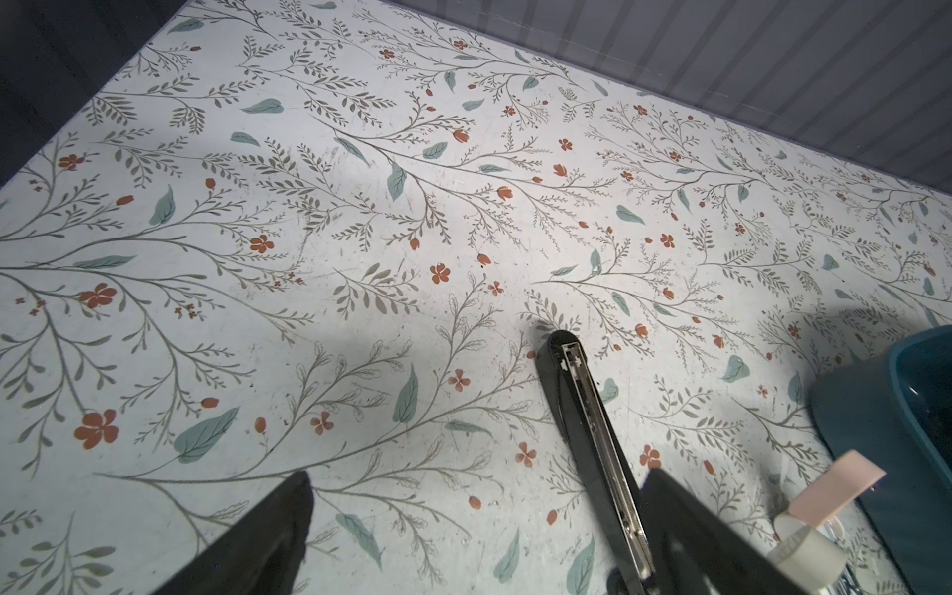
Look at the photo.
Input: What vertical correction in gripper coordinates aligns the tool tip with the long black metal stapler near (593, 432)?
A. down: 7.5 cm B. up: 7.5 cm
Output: A. down: 7.5 cm
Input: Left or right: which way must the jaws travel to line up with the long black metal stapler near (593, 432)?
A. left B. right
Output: B. right
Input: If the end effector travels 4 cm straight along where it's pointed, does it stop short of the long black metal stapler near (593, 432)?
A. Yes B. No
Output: A. Yes
